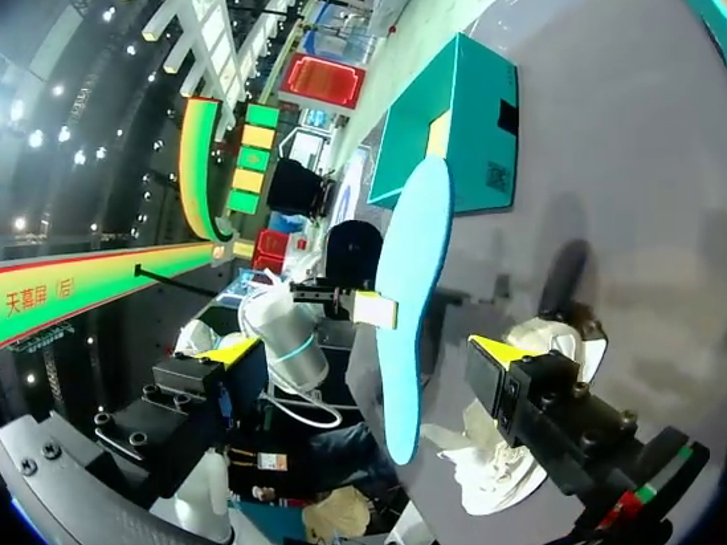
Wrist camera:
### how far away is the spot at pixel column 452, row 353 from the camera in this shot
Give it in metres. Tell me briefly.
0.482 metres or so.

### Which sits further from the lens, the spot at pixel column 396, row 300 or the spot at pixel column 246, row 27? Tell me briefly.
My answer is the spot at pixel column 246, row 27.

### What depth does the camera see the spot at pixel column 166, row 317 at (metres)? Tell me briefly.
6.569 metres, roughly.

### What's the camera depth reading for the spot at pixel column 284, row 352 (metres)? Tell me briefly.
It's about 0.391 metres away.

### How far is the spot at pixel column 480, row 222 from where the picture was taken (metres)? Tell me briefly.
Around 0.474 metres.

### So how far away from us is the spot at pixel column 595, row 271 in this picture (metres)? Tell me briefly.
0.240 metres or so.

